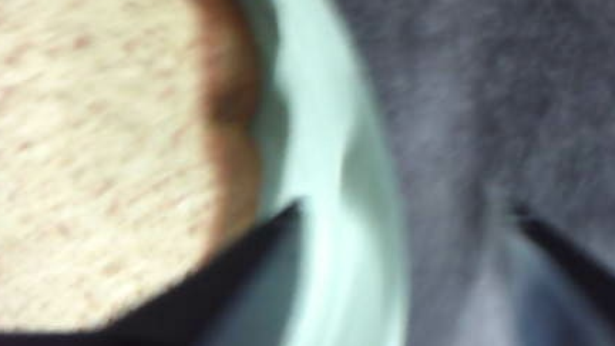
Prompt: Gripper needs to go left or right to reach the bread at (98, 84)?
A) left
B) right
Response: A

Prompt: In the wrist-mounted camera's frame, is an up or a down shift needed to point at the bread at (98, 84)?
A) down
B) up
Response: B

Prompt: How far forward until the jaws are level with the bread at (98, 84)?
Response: 2 cm

